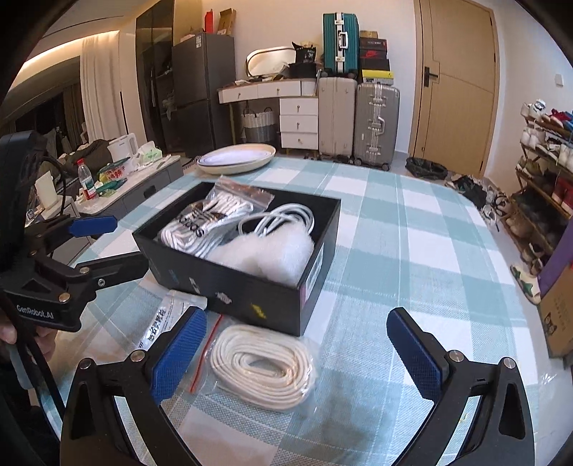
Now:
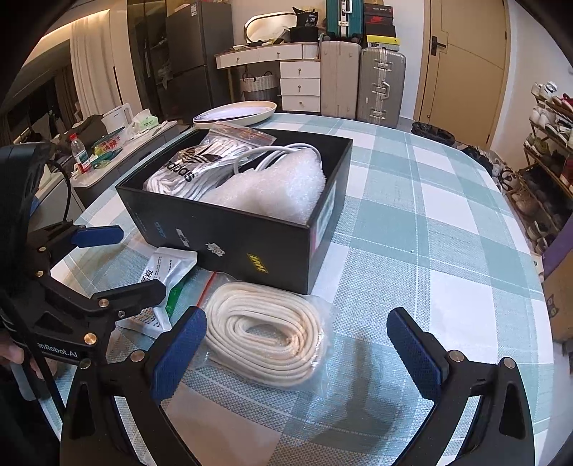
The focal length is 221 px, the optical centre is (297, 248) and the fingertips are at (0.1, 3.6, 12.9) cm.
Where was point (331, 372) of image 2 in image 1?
[319, 399]
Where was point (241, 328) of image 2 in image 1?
[245, 362]
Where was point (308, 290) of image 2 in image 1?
[300, 333]
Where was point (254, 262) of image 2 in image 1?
[256, 310]
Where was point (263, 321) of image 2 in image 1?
[263, 357]
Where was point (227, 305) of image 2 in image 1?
[233, 344]
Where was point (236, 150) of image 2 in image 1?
[239, 208]
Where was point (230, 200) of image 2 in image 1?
[236, 262]
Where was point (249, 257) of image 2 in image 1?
[252, 306]
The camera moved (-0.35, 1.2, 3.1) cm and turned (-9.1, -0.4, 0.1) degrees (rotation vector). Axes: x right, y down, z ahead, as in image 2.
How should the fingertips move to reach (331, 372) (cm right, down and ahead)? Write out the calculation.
Same point in image 1: (319, 399)
Lens distortion: too large to triangulate
Depth by eye ≈ 12.0 cm
Right of the camera ≈ 2.1 cm
Down from the camera ≈ 7.7 cm
From the fingertips = (right, down, depth) − fingertips = (2.1, 7.7, 12.0) − (0.1, 3.6, 12.9) = (2.0, 4.1, -0.9) cm
Between the fingers? no
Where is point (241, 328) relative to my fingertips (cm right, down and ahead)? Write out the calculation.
Same point in image 1: (245, 362)
Lens distortion: too large to triangulate
Depth by eye ≈ 12.2 cm
Right of the camera ≈ -3.3 cm
Down from the camera ≈ 4.7 cm
From the fingertips = (right, down, depth) − fingertips = (-3.3, 4.7, 12.2) − (0.1, 3.6, 12.9) = (-3.4, 1.1, -0.7) cm
Between the fingers? maybe
